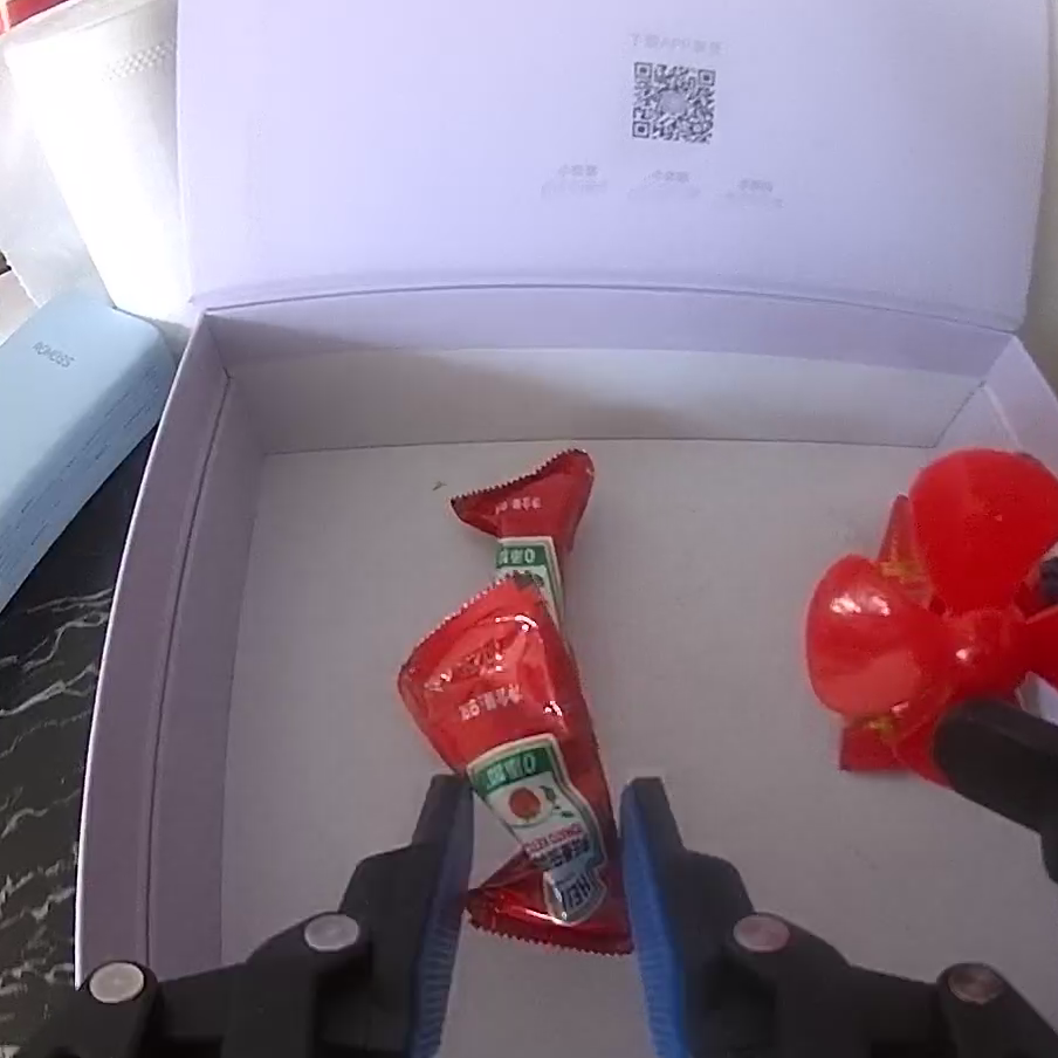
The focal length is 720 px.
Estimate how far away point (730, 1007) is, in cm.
7.1
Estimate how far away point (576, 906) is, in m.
0.117
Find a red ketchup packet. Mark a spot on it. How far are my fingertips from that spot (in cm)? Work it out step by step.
Where the fingertips would meet: at (545, 788), depth ≈ 13.1 cm
Red ketchup packet: at (496, 696), depth ≈ 12.4 cm
Forward = object depth - fingertip depth = 12.4 - 13.1 = -0.7 cm
Right of the fingertips ≈ -0.8 cm
Down from the fingertips ≈ -1.8 cm
Straight-line distance = √(forward² + right² + down²) = √((-0.7)² + (-0.8)² + (-1.8)²) = 2.1 cm
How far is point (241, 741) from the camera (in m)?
0.156
